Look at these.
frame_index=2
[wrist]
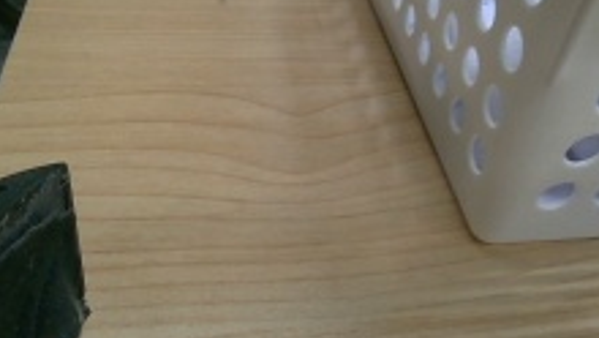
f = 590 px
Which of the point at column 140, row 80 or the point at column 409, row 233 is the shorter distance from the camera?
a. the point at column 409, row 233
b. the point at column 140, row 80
a
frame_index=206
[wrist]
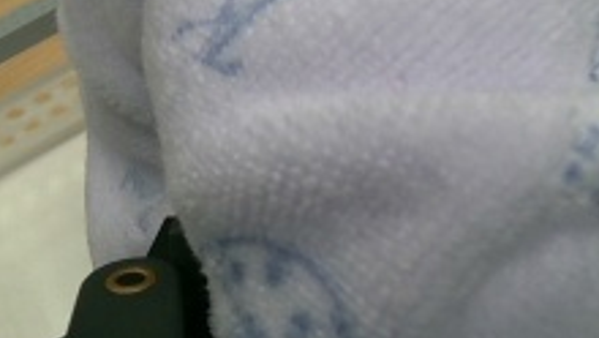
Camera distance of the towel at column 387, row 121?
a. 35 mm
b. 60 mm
b
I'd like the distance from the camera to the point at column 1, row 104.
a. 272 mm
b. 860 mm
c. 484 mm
a
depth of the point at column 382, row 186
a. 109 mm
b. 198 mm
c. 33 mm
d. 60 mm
d
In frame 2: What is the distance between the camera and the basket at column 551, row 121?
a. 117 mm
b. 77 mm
a
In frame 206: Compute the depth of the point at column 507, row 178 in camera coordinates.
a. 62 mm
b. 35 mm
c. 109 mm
a
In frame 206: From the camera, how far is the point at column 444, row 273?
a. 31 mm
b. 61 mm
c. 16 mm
b
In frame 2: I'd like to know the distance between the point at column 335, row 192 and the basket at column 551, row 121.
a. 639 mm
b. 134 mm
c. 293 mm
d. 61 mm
d
